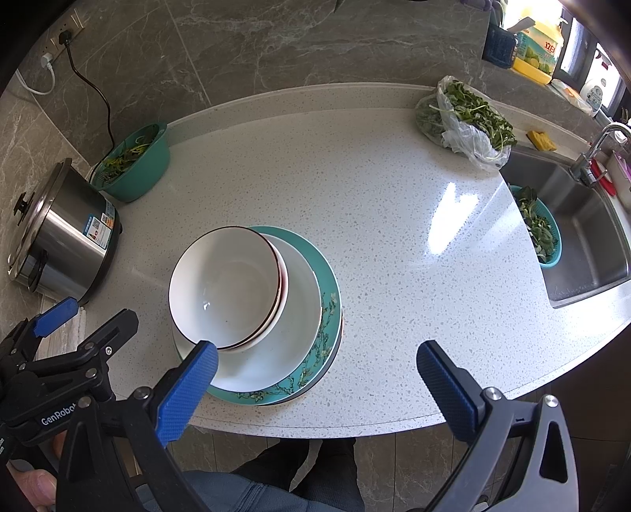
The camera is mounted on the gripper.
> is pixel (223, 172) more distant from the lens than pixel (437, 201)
Yep.
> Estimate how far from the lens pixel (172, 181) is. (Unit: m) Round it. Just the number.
0.40
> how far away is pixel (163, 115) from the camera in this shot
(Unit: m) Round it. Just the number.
0.37
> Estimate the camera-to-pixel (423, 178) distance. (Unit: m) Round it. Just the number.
0.34
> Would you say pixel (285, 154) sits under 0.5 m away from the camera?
Yep.
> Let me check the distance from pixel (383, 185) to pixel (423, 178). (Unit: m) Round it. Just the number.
0.07
